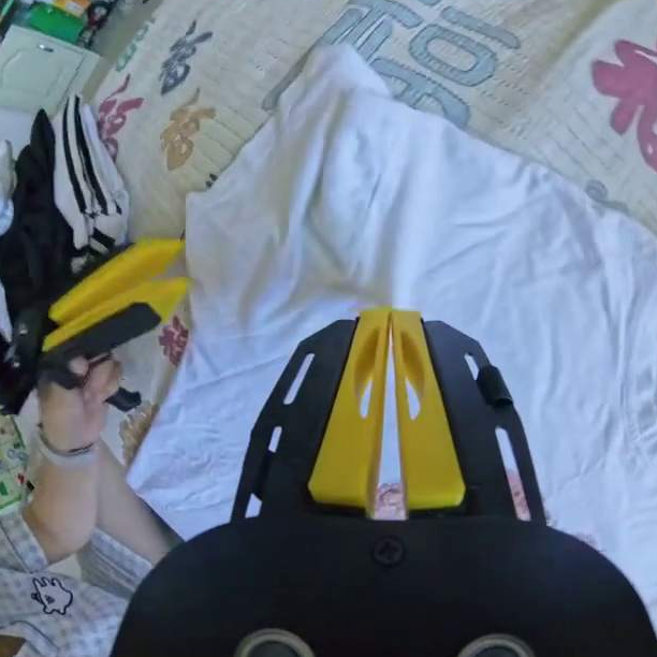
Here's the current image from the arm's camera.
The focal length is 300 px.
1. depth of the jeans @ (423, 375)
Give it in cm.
not visible
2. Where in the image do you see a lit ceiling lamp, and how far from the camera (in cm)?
can't see any lit ceiling lamp
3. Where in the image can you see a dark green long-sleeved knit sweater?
dark green long-sleeved knit sweater not found
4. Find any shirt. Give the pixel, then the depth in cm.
(435, 227), 17.6 cm
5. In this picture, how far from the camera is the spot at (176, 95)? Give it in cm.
24.5 cm
